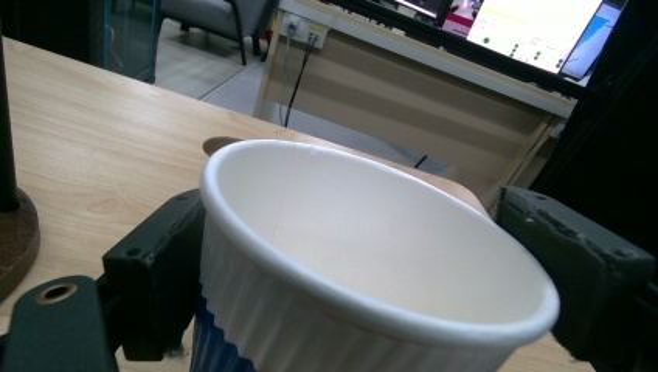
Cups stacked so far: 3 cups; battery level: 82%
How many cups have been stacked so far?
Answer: 3 cups
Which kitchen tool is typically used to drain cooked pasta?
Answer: A colander
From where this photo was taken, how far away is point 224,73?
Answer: ~258 cm
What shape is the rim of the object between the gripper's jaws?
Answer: The rim is round, appearing as an oval from this angle.
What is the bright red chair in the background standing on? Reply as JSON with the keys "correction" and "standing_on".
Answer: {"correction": "The chair is grey, not bright red", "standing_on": "the floor"}
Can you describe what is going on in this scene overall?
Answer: A dark two-jawed gripper is positioned around a ribbed paper cup above a light wood-grain surface. In the background there is another table with cables hanging near it, a grey chair and a lit screen.
